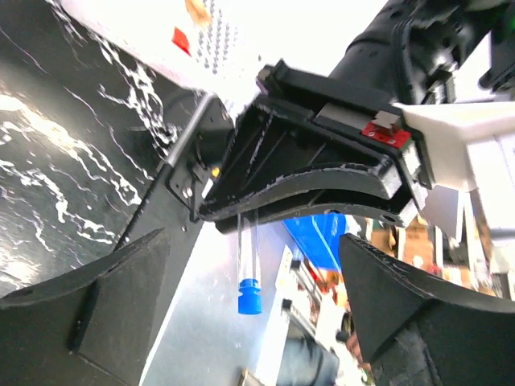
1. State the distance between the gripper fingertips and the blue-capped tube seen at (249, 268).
Approximately 3 centimeters
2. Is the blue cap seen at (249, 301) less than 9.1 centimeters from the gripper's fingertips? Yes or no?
Yes
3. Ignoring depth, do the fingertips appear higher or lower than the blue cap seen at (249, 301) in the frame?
Higher
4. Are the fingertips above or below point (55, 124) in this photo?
Below
